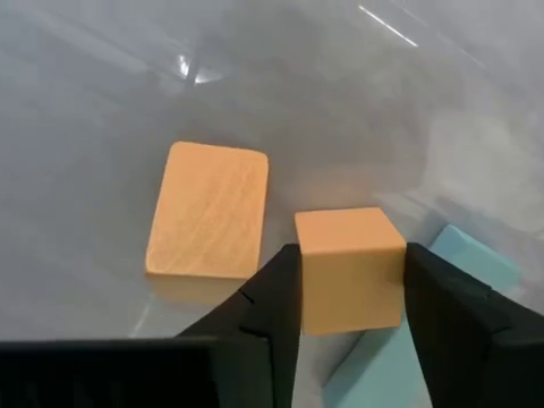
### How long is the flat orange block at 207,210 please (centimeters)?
4.6

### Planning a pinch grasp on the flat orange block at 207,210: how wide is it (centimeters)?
2.9

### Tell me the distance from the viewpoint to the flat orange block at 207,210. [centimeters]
10.2

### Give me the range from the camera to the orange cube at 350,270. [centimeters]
9.9

